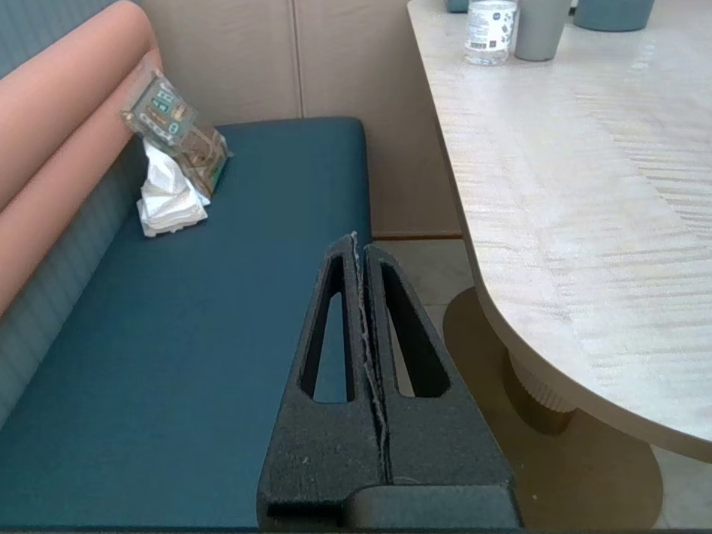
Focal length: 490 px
When point (662,239) and point (293,106) are compared by camera distance, the farther is point (293,106).
The camera sees point (162,309) at a depth of 83.5 cm.
The distance from the camera to point (81,308) is 84.0 cm.
